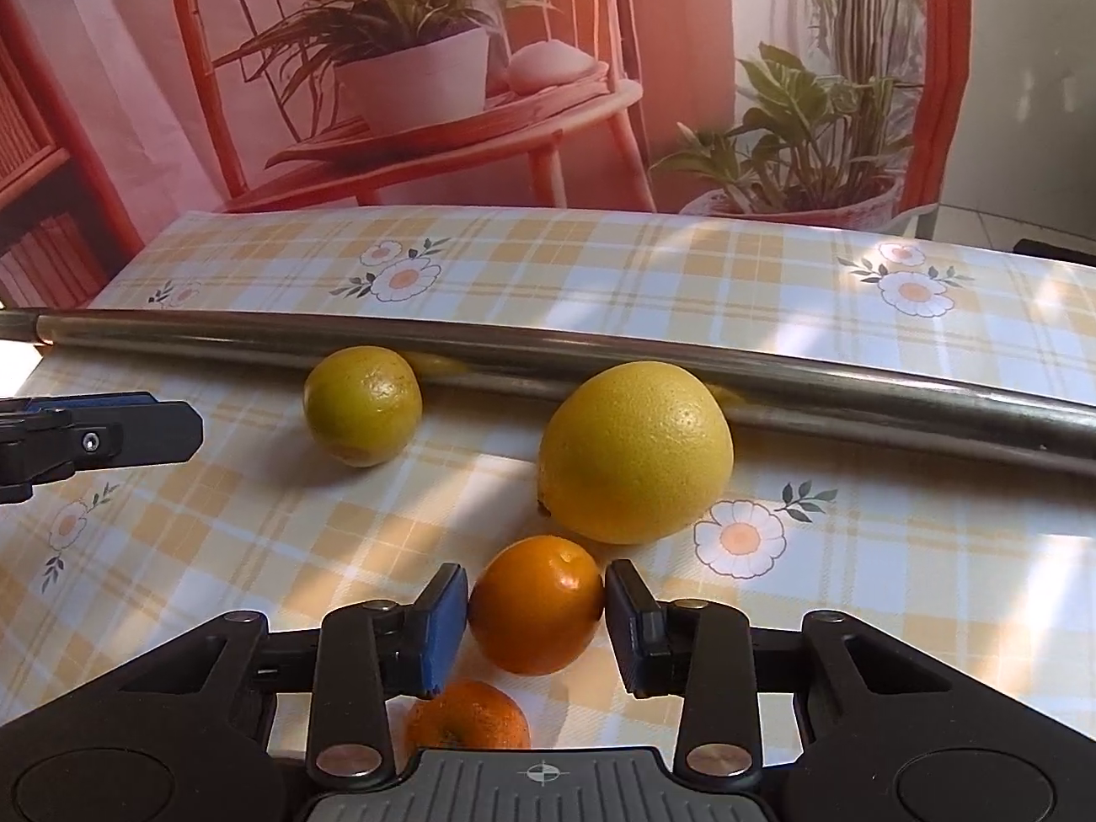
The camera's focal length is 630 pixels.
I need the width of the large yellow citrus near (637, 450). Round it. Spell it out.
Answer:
Six centimetres
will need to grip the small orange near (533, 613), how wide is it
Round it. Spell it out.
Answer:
Three centimetres
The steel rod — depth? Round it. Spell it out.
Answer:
Nineteen centimetres
